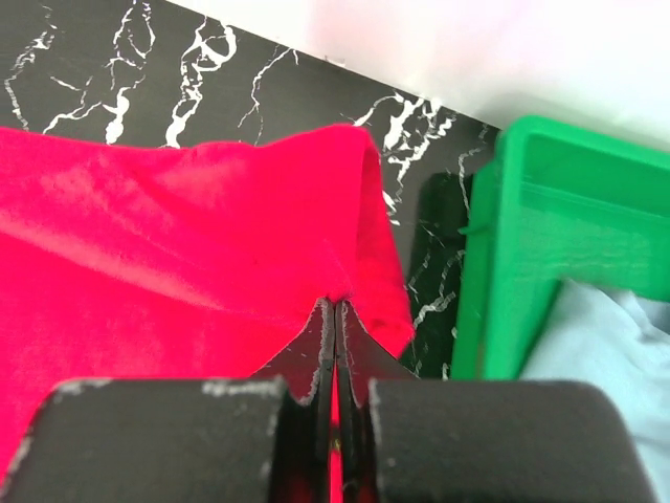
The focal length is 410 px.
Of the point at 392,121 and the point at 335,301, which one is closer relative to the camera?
the point at 335,301

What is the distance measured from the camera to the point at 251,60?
10.28 inches

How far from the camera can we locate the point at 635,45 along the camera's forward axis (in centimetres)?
19.7

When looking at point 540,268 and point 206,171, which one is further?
point 540,268

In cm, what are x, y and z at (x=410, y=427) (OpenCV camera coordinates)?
(0.6, 1.3, 3.2)

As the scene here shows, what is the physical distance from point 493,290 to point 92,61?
0.265 m

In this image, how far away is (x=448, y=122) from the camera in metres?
0.287

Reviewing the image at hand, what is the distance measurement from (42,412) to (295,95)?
26.0 centimetres

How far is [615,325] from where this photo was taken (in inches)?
10.39

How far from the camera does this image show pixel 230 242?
0.210m

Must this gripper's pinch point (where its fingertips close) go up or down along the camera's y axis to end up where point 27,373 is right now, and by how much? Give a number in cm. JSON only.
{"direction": "down", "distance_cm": 4.2}

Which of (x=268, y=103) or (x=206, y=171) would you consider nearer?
(x=206, y=171)

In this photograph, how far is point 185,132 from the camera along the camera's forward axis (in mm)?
248

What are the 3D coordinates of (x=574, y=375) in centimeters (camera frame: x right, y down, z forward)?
(15.3, 7.8, 26.4)

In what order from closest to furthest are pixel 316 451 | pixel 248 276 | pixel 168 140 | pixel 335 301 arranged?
pixel 316 451
pixel 335 301
pixel 248 276
pixel 168 140

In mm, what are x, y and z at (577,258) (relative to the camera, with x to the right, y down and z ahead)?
(174, 2, 298)

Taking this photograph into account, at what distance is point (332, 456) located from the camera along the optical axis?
0.307 ft

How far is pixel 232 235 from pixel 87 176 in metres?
0.083

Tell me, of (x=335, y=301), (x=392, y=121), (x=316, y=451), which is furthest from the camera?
(x=392, y=121)

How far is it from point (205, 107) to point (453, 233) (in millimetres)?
180

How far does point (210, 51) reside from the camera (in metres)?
0.256

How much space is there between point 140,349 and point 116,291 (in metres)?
0.033

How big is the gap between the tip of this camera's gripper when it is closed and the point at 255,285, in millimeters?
71

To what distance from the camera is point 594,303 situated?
0.266 metres

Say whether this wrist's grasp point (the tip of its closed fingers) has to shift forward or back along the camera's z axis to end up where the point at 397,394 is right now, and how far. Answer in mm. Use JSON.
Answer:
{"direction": "back", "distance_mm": 116}

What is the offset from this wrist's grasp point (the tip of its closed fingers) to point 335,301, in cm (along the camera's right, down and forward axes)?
(0.0, -0.2, 0.8)

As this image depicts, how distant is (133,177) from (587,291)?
0.936 feet
